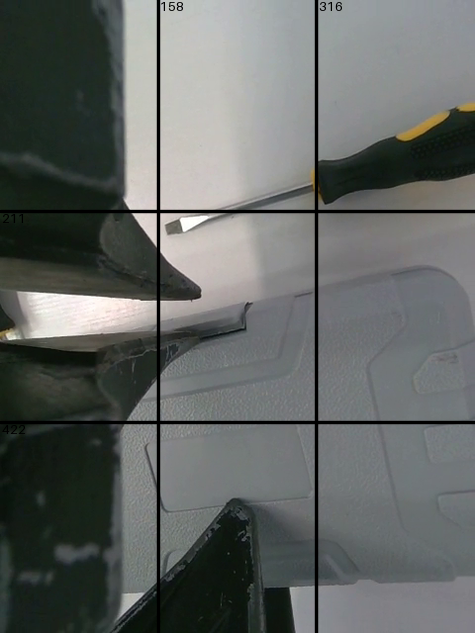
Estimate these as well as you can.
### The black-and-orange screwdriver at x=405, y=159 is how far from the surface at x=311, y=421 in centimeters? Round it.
Roughly 10 cm.

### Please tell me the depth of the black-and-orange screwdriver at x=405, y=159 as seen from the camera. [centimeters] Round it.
Approximately 14 cm.

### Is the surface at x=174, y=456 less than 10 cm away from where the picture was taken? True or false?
false

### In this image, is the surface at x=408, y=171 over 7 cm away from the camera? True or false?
true

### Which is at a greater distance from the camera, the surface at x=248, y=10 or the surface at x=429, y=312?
I'd go with the surface at x=248, y=10.

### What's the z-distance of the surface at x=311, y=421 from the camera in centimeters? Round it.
Maybe 14 cm.

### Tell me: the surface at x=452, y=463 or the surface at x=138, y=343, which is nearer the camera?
The surface at x=138, y=343 is closest.

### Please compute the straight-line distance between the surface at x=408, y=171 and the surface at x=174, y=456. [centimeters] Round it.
I'd say 14 cm.

